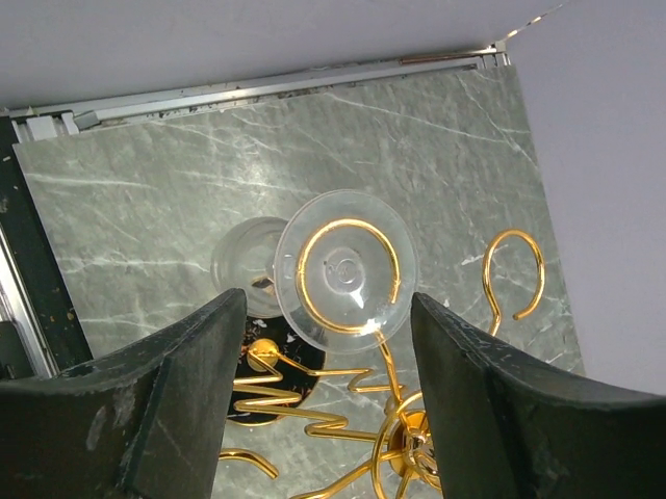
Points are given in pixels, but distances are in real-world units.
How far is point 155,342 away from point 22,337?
362mm

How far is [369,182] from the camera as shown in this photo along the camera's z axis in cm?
53.7

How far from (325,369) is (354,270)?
1.107 feet

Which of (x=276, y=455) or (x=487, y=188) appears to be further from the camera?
(x=487, y=188)

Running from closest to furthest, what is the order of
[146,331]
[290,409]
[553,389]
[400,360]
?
[553,389] → [146,331] → [290,409] → [400,360]

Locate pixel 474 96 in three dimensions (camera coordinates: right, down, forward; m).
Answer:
(0.219, -0.241, 0.626)

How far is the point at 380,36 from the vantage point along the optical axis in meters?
0.494

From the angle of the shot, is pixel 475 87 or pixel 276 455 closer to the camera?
pixel 276 455

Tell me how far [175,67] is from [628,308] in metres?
0.724

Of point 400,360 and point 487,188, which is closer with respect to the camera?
point 400,360

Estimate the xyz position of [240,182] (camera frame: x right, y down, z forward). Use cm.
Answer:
(-10.3, -7.9, 46.0)

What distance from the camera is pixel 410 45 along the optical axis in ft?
1.830

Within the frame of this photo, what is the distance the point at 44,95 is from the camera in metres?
0.380

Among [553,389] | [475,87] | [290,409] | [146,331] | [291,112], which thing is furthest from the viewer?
[475,87]

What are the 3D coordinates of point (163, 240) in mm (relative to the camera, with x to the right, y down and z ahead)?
(-175, -12, 422)

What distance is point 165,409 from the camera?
0.077 meters

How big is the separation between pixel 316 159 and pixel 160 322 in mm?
259

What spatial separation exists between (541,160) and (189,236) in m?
0.584

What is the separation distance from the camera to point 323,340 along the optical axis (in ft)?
0.549

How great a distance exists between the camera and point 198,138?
44.0cm

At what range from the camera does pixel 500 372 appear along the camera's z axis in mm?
78

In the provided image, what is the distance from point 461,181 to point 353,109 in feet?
0.661

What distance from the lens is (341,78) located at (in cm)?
53.0
